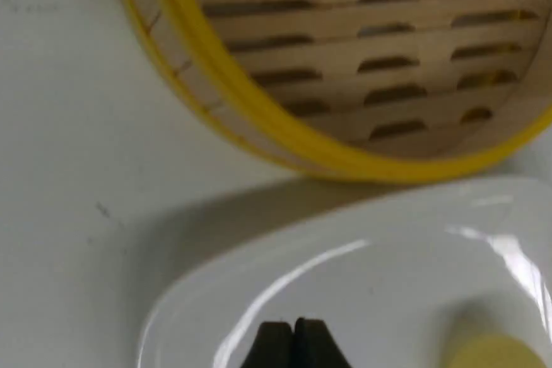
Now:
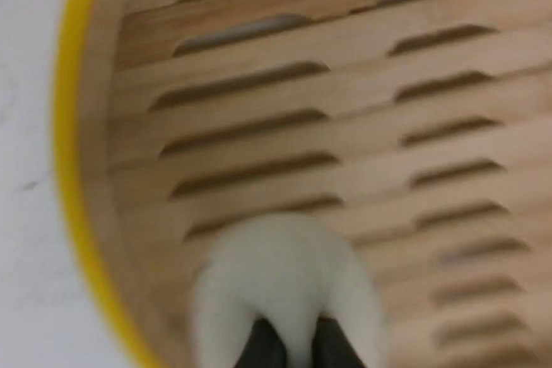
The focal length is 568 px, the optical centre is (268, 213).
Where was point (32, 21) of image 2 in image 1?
out of view
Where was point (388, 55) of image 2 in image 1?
out of view
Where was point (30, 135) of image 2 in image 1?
out of view
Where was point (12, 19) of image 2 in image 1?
out of view
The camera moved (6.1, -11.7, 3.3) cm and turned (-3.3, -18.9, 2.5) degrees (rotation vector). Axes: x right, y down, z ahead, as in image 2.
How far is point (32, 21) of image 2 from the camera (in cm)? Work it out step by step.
In image 1: out of view, so can't triangulate
Estimated depth ≈ 19.5 cm
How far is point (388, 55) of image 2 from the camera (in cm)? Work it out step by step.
In image 1: out of view, so can't triangulate
Estimated depth ≈ 17.5 cm
